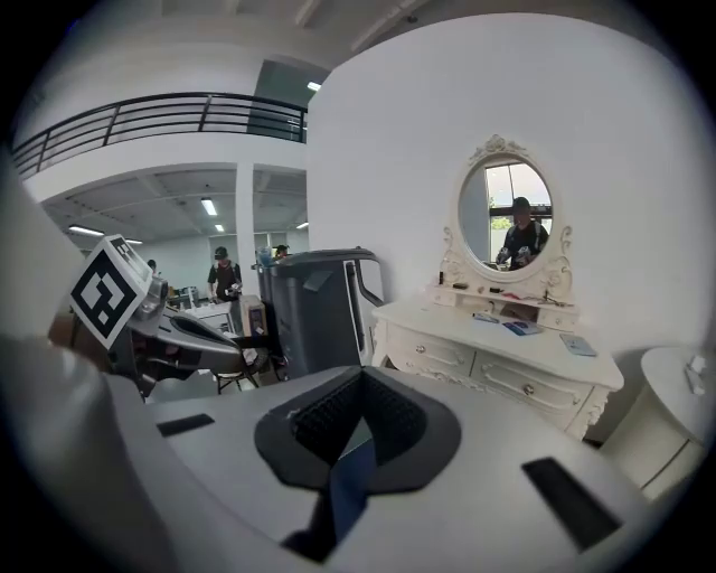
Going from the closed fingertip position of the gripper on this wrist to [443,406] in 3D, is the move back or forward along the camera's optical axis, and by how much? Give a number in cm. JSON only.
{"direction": "back", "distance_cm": 4.4}

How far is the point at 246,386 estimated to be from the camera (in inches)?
45.87

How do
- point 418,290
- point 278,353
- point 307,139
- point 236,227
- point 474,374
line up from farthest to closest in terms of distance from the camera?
point 307,139 → point 236,227 → point 278,353 → point 418,290 → point 474,374

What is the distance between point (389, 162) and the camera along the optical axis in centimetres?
104.8

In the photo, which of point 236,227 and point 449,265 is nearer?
point 449,265

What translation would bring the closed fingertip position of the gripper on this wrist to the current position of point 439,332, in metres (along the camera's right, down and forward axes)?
(0.279, 0.117, 0.461)

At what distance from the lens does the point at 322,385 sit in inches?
3.30

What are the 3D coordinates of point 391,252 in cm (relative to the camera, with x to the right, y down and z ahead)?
(20.0, -24.1, 119.9)

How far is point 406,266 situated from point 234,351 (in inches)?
42.41

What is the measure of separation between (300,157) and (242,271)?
180.0cm

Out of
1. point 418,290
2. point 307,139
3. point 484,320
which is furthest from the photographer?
point 307,139

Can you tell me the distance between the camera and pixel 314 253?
33.72 inches

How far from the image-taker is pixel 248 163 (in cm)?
163.2

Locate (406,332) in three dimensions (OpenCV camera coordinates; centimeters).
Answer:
(18.0, 19.7, 67.9)

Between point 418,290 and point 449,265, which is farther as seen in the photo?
point 418,290

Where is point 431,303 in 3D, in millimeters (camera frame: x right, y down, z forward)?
(359, 96, 858)

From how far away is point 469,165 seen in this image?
674 mm

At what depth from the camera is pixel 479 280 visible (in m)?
0.766

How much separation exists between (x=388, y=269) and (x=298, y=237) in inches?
185.49

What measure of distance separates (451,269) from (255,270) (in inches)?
85.13

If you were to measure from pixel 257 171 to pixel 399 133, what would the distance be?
6.805ft

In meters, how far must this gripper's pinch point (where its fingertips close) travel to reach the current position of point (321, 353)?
0.846

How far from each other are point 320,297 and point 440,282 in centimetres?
64.8

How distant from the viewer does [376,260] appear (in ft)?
3.556

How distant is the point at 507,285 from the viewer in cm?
66.3

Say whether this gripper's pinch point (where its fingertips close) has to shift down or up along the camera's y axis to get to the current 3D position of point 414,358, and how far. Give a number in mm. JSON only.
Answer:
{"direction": "down", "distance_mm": 255}

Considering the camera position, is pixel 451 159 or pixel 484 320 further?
pixel 451 159
